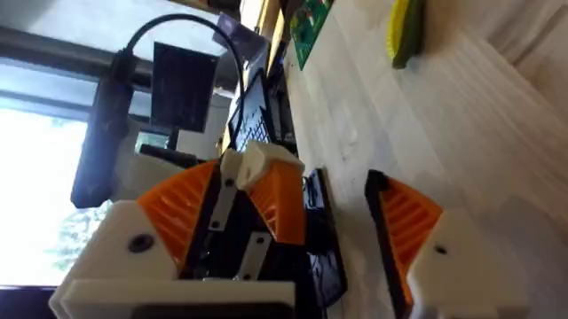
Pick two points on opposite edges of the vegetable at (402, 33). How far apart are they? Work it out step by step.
True size ≈ 3.7 cm
Edges: (387, 32), (422, 35)
Size in pixels = √((422 − 387)² + (35 − 32)²) = 35 px
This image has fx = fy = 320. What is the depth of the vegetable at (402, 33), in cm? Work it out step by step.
Depth = focal length × true size ÷ size in pixels = 320 × 3.7 ÷ 35 = 33.8 cm
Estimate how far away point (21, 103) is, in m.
2.95
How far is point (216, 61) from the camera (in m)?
1.84
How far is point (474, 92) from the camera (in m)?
0.27
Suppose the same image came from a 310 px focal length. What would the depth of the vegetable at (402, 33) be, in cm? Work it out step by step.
Depth = focal length × true size ÷ size in pixels = 310 × 3.7 ÷ 35 = 32.8 cm
